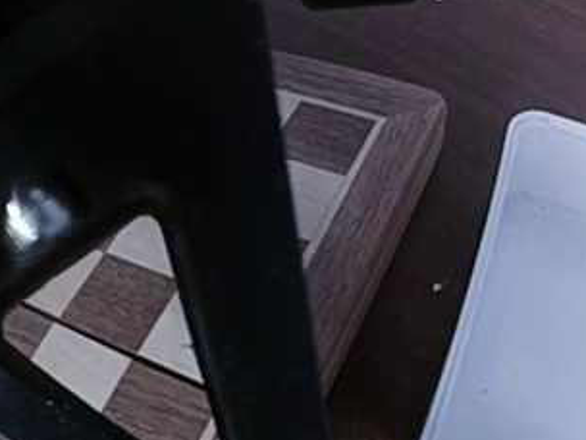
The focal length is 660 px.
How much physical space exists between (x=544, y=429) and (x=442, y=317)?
2.05 inches

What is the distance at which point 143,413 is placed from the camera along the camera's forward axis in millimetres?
176

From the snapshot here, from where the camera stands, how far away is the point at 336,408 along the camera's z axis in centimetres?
20.1

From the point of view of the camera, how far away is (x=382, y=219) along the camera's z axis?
213 millimetres

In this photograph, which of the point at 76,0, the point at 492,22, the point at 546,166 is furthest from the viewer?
the point at 492,22

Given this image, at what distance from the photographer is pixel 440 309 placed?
220mm

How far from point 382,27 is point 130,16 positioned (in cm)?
29.2

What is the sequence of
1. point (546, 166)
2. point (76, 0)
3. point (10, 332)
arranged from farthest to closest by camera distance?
point (546, 166), point (10, 332), point (76, 0)

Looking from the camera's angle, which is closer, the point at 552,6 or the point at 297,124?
the point at 297,124

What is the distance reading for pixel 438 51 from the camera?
0.997 feet

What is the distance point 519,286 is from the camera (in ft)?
0.719

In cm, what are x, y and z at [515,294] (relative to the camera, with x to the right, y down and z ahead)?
(7.7, 2.5, 21.7)

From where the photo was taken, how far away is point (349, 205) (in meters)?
0.217

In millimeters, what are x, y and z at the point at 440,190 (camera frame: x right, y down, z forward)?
(57, -12, 252)

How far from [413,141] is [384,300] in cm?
5.8

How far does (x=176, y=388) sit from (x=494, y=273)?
0.116 meters

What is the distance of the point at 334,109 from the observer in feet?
0.809

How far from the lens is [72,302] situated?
0.657ft

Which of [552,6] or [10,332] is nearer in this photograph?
[10,332]

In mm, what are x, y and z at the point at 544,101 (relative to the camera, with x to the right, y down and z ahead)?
(114, -56, 281)

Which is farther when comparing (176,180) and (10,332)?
(10,332)

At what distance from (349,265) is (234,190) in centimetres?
15.5

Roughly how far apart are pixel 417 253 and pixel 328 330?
2.36 inches
